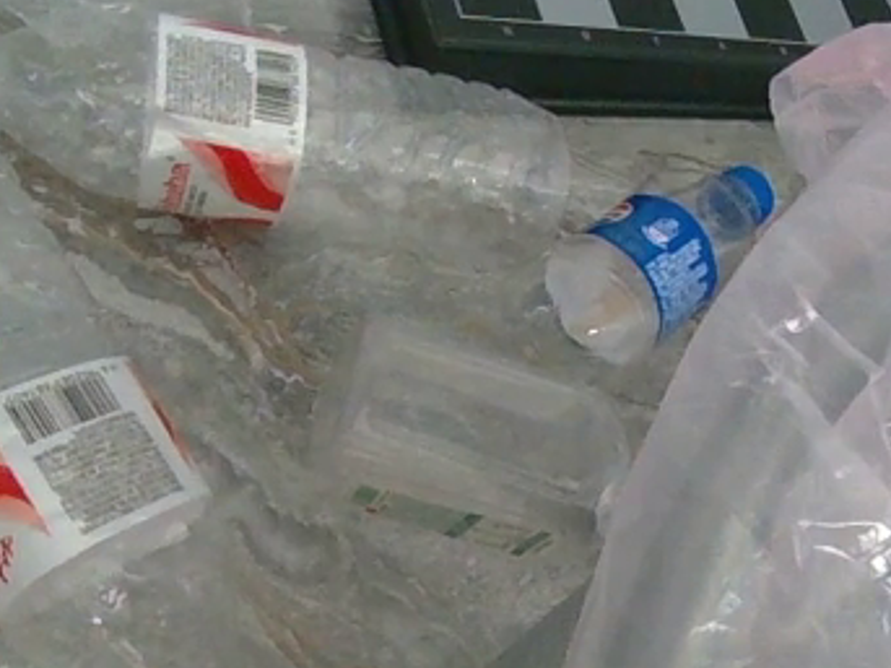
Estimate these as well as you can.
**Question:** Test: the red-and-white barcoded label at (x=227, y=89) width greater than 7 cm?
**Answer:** No

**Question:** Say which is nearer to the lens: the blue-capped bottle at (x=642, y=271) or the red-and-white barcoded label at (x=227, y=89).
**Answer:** The red-and-white barcoded label

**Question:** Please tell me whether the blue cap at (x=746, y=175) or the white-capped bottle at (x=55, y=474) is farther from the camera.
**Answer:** The blue cap

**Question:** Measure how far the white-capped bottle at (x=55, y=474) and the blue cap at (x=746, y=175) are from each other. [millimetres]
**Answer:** 319 mm

